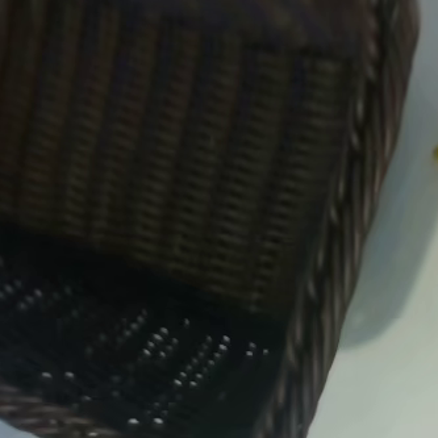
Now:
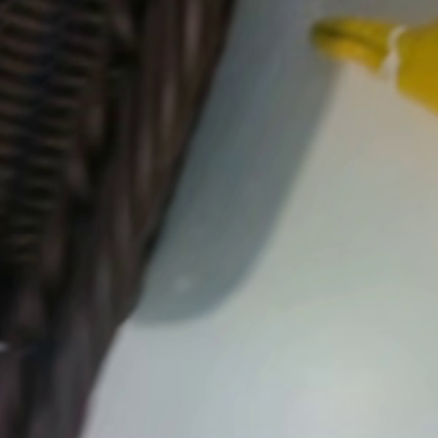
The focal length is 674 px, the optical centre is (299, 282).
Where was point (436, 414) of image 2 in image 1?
out of view
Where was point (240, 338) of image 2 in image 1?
[391, 363]
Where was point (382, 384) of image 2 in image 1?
out of view
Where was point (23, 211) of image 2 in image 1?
[248, 290]
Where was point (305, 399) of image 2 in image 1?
out of view
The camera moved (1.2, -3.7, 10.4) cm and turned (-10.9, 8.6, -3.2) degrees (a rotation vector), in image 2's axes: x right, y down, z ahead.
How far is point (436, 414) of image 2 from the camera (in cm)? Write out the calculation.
In image 1: out of view, so can't triangulate
Estimated depth ≈ 19.3 cm
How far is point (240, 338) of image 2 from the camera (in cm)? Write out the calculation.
In image 1: (391, 363)
Lens distortion: small
With the camera's turn undone = (391, 363) rotated by (10.9, -8.6, 3.2) degrees = (288, 236)
Parallax in y = 236 − 338 = -102 px
Pixels from centre = 236 − 282 = -46 px
Depth = (focal length × move down − pixels from centre × move ahead) / parallax = (674 × (-3.7) − (-46) × 10.4) / (-102) = (-2493.8 − (-478.4)) / (-102) = -2015.4 / (-102) = 19.8 cm
